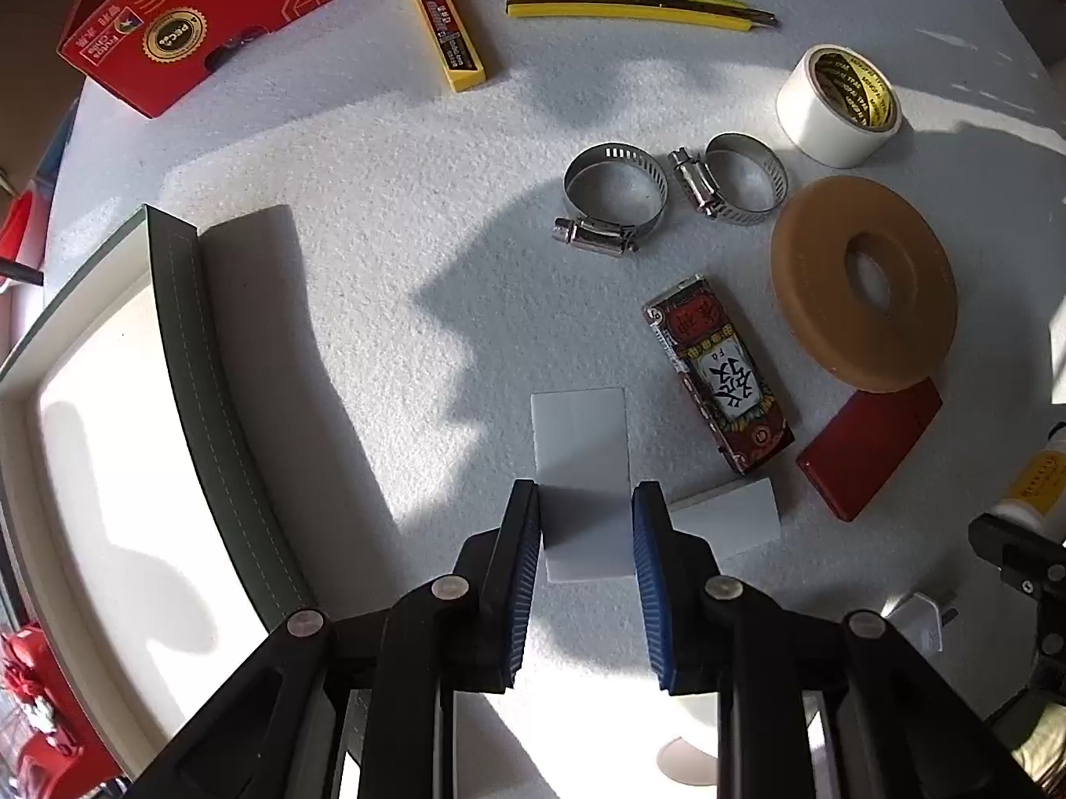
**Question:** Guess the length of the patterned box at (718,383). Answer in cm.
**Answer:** 8 cm

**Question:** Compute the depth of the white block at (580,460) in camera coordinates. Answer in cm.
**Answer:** 12 cm

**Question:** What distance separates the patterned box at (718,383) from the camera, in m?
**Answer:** 0.19 m

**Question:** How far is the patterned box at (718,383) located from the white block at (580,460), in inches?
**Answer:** 3 in

